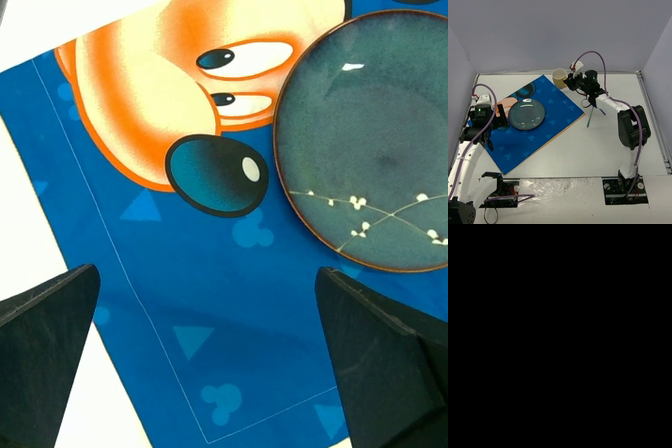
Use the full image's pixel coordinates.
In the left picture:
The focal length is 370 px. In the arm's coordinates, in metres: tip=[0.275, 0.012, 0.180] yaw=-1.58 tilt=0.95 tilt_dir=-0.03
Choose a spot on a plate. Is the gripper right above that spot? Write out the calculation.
Plate: pixel (398, 141)
Spot straight below the gripper: (206, 264)
Offset right in the image ~ 0.162 m
Offset up in the image ~ 0.106 m
Image right, in the arm's axes = (cos(yaw), sin(yaw)) = (cos(-1.58), sin(-1.58)) = (-0.009, -1.000)
Image up, in the arm's axes = (-sin(yaw), cos(yaw)) = (1.000, -0.009)
Move = offset right * image right + offset up * image up = 0.162 * (-0.009, -1.000) + 0.106 * (1.000, -0.009) = (0.105, -0.163) m
Target = tip + move = (0.275, 0.012) + (0.105, -0.163) = (0.380, -0.151) m
Length of the move = sqrt(0.105**2 + (-0.163)**2) = 0.194 m
Lined up (within 0.02 m)? 0.194 >= 0.02, so no
